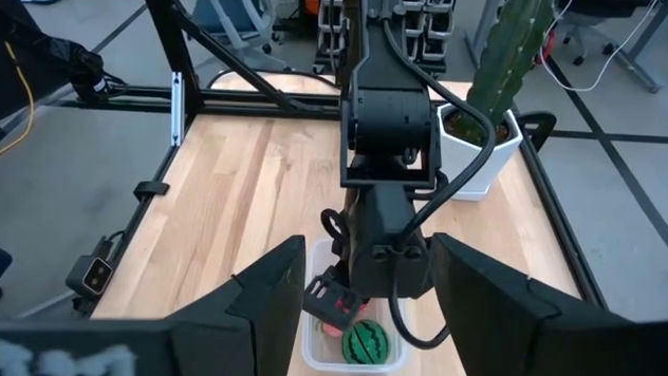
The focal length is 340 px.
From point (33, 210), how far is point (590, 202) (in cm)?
273.4

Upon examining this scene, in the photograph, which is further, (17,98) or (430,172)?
(17,98)

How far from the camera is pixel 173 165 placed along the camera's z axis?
68.5cm

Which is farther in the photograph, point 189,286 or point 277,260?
point 189,286

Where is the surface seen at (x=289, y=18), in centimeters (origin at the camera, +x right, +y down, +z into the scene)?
(-35.9, -135.5, 274.1)

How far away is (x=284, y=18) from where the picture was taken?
2.740 metres

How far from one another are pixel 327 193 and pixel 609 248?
1572mm

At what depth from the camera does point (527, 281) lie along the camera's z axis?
0.236 ft

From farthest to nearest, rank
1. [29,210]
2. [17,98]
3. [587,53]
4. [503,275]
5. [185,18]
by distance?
[587,53] > [17,98] > [29,210] > [185,18] > [503,275]

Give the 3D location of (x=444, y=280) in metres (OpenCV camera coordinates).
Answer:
(0.030, 0.025, 0.093)

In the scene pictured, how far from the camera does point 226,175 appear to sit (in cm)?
66.7

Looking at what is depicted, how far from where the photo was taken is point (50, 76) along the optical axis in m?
2.127

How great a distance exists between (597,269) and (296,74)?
151.4 centimetres

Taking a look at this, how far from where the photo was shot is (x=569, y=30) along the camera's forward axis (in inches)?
109.64

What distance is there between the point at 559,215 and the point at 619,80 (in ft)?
8.769

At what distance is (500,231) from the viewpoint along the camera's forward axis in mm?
587

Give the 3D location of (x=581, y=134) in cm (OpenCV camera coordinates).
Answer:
(151.6, -32.6, 208.0)

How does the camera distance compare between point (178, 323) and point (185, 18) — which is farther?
point (185, 18)

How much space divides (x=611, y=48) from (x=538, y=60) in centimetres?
64.8

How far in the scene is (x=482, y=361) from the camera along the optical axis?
0.076m

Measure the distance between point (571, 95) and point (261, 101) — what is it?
2.428m

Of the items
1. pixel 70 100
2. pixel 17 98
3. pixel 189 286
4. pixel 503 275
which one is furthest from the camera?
pixel 70 100

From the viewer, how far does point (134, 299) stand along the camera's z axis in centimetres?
50.2
